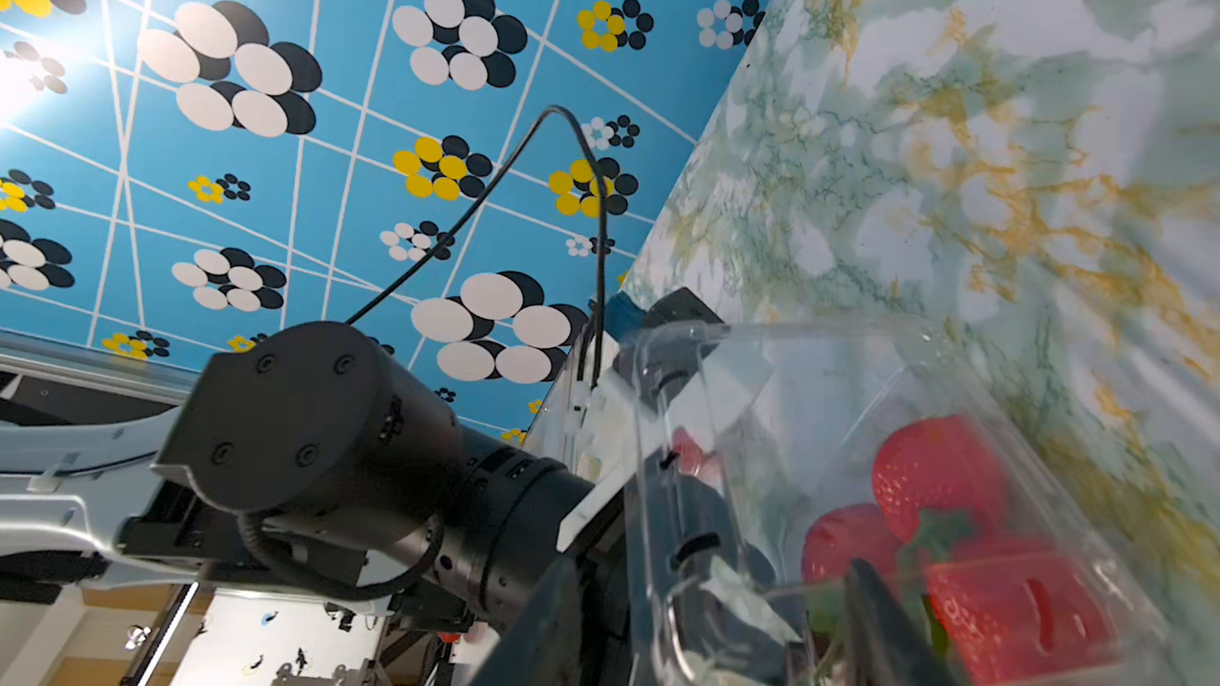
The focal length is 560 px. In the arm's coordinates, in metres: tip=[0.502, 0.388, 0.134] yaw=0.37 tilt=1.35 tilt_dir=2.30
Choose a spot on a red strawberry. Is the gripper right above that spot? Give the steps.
Red strawberry: pixel (1057, 636)
Spot straight below the gripper: (1012, 646)
Error right in the image ≈ 0.008 m
Error up in the image ≈ 0.001 m
Image right, in the arm's axes = (cos(yaw), sin(yaw)) = (cos(0.37), sin(0.37)) = (0.932, 0.362)
Image up, in the arm's axes = (-sin(yaw), cos(yaw)) = (-0.362, 0.932)
Move = error right * image right + error up * image up = 0.008 * (0.932, 0.362) + 0.001 * (-0.362, 0.932) = (0.007, 0.004) m
New position = tip + move = (0.502, 0.388) + (0.007, 0.004) = (0.509, 0.392) m
Length of the move = sqrt(0.007^2 + 0.004^2) = 0.008 m
Lined up (within 0.02 m)? 0.008 < 0.02, so yes
